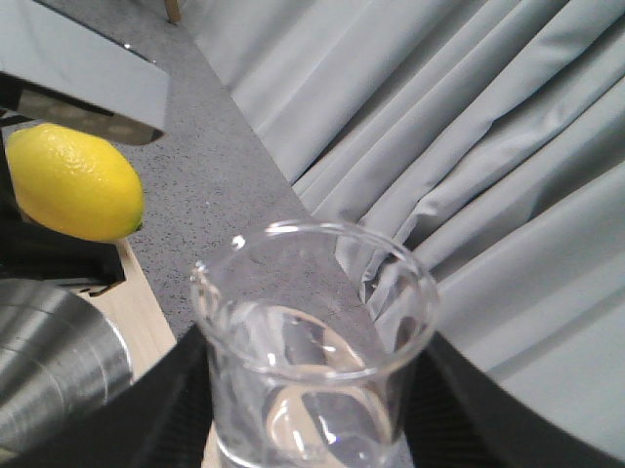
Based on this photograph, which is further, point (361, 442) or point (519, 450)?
point (361, 442)

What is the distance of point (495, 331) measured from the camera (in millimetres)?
557

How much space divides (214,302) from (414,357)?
0.147ft

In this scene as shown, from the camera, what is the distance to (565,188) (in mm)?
511

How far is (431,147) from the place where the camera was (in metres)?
0.57

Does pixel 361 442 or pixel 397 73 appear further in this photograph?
pixel 397 73

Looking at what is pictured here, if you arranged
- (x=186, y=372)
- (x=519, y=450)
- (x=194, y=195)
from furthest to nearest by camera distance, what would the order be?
(x=194, y=195) > (x=186, y=372) > (x=519, y=450)

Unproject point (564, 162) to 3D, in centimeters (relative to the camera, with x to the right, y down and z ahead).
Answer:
(25.3, -6.2, 48.9)

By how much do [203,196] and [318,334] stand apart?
1.298ft

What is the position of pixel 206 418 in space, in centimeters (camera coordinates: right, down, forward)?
(-2.3, 4.0, 9.9)

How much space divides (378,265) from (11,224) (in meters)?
0.13

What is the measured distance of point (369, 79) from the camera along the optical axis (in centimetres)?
62.2

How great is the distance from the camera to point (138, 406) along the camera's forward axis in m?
0.08

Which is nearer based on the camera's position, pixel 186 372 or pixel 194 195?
pixel 186 372

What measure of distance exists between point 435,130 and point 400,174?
0.226ft

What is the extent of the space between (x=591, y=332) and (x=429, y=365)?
51.8cm

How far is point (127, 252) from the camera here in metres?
0.35

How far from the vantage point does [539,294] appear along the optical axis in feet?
1.76

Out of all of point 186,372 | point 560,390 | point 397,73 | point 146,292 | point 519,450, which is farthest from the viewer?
point 397,73

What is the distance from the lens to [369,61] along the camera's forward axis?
2.016 feet

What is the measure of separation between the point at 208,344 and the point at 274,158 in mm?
612

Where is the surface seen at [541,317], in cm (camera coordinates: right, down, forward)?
(25.1, 10.4, 53.5)

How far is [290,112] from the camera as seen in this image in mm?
682
